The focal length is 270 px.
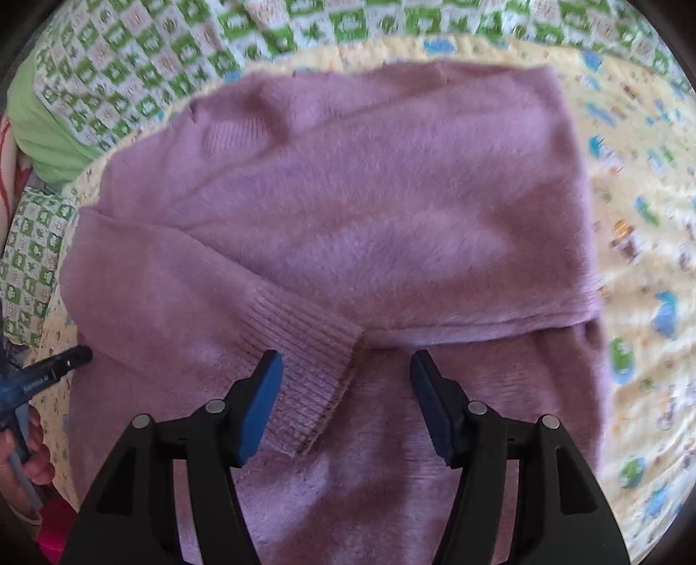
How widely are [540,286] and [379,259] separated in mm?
82

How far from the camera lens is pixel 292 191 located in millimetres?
151

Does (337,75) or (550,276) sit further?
(337,75)

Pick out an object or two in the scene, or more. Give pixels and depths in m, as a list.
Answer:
- fuzzy purple sweater (348, 208): 0.138 m

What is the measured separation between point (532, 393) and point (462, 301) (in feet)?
0.183

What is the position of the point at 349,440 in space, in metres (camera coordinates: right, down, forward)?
(0.002, 0.070, 0.106)

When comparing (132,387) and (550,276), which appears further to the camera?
(132,387)

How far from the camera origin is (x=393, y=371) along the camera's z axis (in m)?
0.114

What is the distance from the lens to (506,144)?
118 millimetres

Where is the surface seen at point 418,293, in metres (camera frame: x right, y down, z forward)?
(0.034, 0.003, 0.120)

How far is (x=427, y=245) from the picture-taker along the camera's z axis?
121 mm

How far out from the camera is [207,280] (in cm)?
13.2

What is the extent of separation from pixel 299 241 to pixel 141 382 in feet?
0.469

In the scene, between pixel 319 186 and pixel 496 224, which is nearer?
pixel 496 224

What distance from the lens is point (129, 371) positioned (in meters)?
0.135

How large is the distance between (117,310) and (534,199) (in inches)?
10.60

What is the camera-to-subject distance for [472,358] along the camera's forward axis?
0.353ft

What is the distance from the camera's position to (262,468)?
0.350 ft
